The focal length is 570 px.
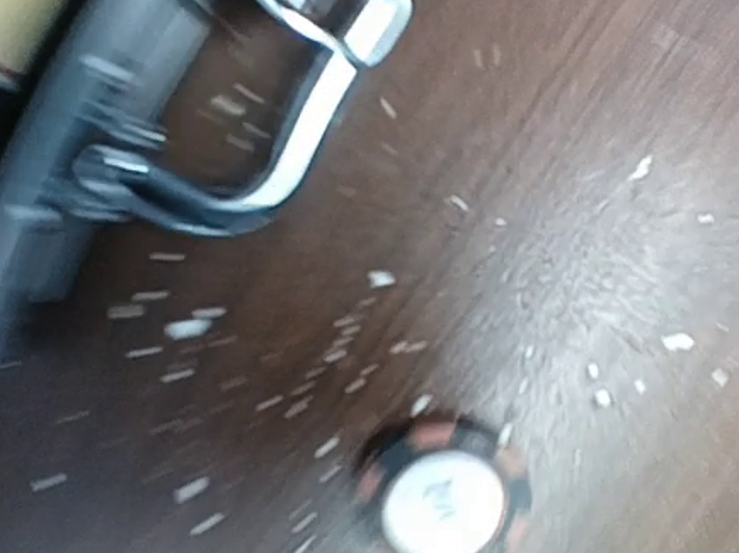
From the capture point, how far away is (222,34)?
116 mm

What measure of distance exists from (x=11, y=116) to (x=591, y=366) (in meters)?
0.13

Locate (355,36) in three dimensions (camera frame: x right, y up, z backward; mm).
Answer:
(-3, 45, -102)

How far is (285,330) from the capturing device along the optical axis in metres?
0.12

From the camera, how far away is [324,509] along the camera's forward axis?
0.13 meters

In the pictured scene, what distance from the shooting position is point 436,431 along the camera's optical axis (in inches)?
4.88

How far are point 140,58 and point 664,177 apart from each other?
11.2 centimetres

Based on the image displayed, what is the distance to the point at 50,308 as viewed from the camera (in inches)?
4.86

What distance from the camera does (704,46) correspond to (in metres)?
0.11

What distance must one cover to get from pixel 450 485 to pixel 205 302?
7.0 cm

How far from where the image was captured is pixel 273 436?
4.93 inches

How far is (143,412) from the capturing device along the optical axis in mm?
126

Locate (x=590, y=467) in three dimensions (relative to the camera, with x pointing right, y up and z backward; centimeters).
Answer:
(5.3, -4.5, -12.4)

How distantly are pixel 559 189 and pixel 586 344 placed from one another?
0.114 ft

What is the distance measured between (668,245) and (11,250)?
13.6cm

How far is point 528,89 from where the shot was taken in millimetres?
116

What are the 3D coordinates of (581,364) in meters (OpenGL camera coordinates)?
(0.048, -0.020, -0.122)

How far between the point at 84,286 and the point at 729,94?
0.16 m
